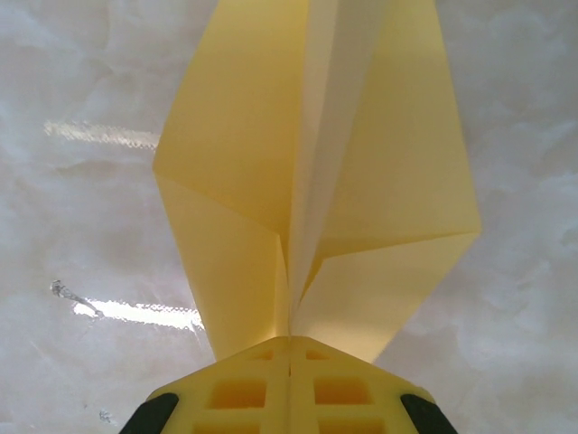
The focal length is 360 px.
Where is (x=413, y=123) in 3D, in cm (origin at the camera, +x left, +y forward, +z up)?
(-3.9, 11.1, 3.0)

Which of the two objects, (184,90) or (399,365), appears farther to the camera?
(399,365)

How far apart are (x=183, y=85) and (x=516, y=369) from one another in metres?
0.16

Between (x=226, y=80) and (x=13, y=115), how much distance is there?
0.234 ft

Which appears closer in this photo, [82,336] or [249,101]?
[249,101]

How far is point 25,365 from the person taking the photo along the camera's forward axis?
5.30 inches

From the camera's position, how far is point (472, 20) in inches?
4.40

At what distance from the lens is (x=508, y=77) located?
0.12 meters

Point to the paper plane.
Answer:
(316, 163)

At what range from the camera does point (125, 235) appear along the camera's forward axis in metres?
0.12

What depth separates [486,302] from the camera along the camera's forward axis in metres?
0.13

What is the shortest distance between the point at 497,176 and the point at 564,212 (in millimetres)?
29

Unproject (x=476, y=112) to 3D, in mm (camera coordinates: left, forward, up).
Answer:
(-62, 118, 36)

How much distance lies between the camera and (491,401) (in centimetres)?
14.1

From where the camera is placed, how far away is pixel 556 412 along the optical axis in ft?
0.47

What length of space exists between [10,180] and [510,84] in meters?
0.17

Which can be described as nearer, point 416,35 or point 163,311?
point 416,35

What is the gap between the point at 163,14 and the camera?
109 millimetres
